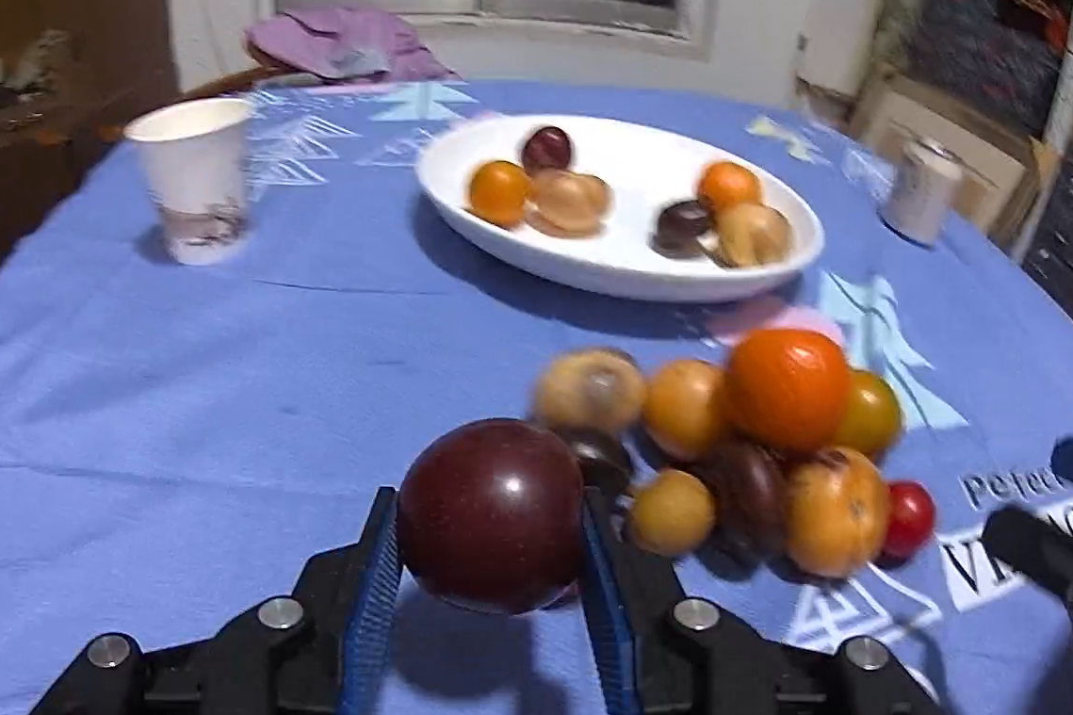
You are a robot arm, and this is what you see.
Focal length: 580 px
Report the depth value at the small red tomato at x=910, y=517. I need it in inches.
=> From the lens, the small red tomato at x=910, y=517 is about 6.5 in away.
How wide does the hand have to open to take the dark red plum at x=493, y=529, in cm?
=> Width-wise, the dark red plum at x=493, y=529 comes in at 3.5 cm.
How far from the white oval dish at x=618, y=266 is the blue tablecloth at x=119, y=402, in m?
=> The blue tablecloth at x=119, y=402 and the white oval dish at x=618, y=266 sit about 0.227 m from each other.
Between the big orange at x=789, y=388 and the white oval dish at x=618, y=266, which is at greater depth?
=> Ranking the big orange at x=789, y=388 and the white oval dish at x=618, y=266 by depth, the farther comes out as the white oval dish.
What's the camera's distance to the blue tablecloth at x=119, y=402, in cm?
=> The z-distance from the camera to the blue tablecloth at x=119, y=402 is 21.4 cm.
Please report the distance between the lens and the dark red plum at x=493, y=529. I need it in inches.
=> From the lens, the dark red plum at x=493, y=529 is about 3.9 in away.
